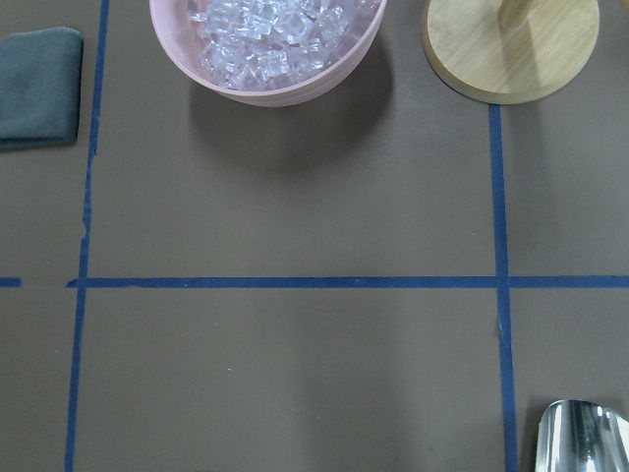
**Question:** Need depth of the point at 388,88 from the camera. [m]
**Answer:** approximately 0.430 meters

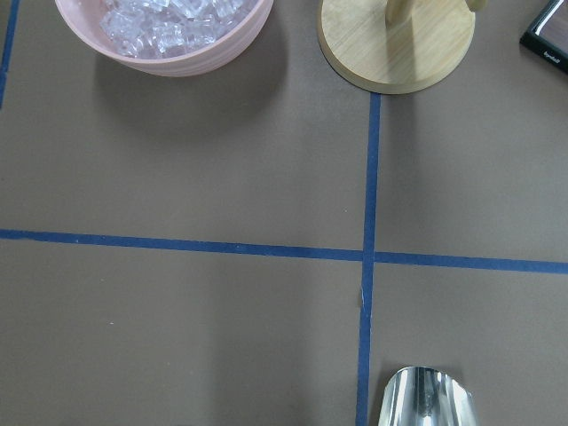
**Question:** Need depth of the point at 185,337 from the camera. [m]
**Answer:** approximately 0.392 meters

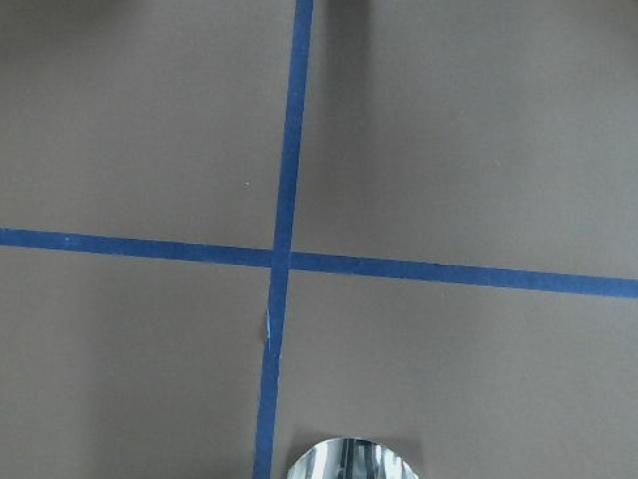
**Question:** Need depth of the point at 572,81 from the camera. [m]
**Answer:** approximately 0.348 meters

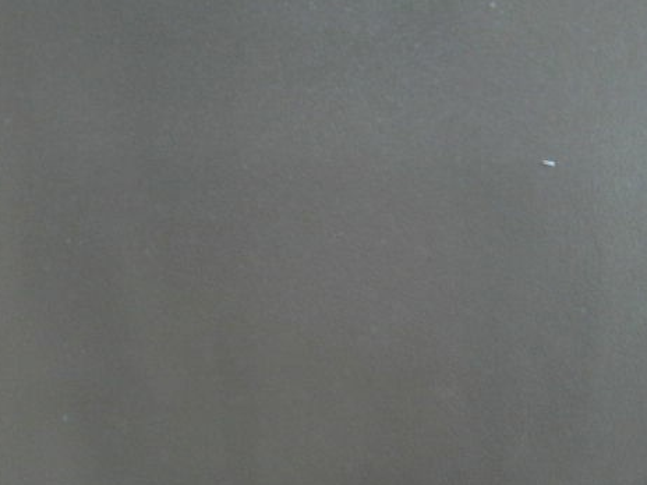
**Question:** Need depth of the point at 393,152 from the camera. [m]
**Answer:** approximately 0.167 meters

